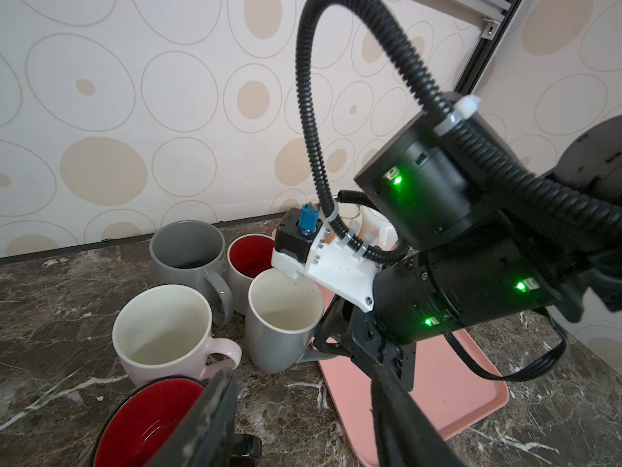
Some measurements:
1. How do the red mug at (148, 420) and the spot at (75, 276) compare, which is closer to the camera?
It looks like the red mug at (148, 420) is nearer.
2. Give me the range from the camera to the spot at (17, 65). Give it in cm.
I'd estimate 27.7 cm.
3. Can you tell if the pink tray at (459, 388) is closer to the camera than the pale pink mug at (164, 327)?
No
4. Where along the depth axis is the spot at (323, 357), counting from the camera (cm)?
Depth: 27.6 cm.
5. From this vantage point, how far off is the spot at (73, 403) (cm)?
25.9 cm from the camera.
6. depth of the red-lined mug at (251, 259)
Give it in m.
Close to 0.402 m.
